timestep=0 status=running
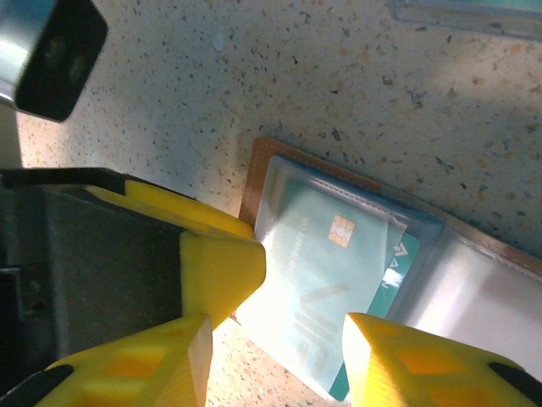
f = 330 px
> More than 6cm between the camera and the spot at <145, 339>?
Yes
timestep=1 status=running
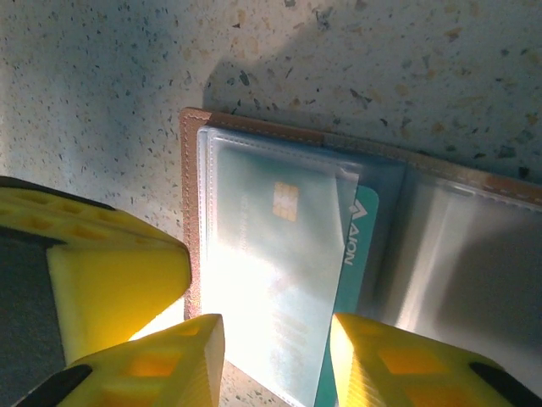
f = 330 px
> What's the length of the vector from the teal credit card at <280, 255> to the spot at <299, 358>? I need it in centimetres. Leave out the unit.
3.8
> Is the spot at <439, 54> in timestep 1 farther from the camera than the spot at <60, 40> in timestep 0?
No
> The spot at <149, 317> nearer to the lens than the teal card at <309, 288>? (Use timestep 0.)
Yes
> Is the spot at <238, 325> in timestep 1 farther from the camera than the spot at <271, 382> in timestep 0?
No
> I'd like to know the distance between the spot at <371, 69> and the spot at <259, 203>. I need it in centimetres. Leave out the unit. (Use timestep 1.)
5.0
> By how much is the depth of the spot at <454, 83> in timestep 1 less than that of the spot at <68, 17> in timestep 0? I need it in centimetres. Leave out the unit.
3.0
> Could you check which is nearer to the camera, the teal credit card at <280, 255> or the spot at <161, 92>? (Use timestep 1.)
teal credit card at <280, 255>
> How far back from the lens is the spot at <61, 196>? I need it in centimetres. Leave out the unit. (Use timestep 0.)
8.5
